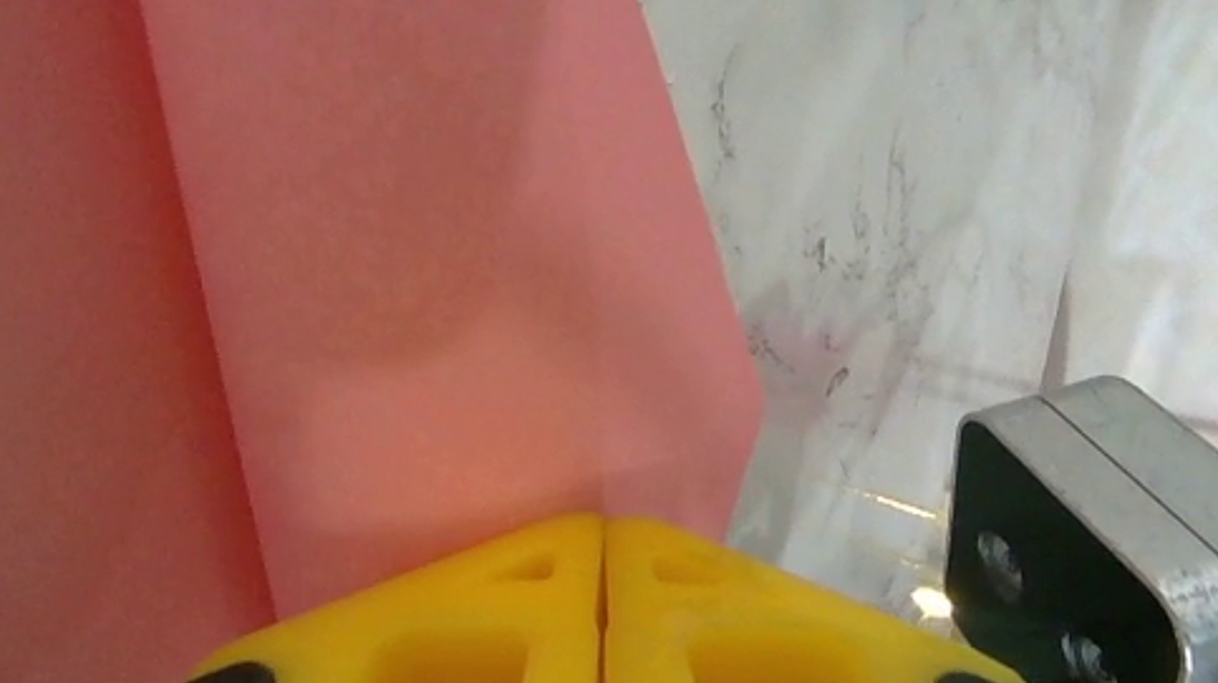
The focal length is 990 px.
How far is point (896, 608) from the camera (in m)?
0.35
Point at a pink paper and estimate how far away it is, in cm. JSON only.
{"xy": [472, 313], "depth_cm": 7.8}
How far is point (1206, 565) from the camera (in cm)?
11.1
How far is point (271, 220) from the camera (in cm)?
7.1
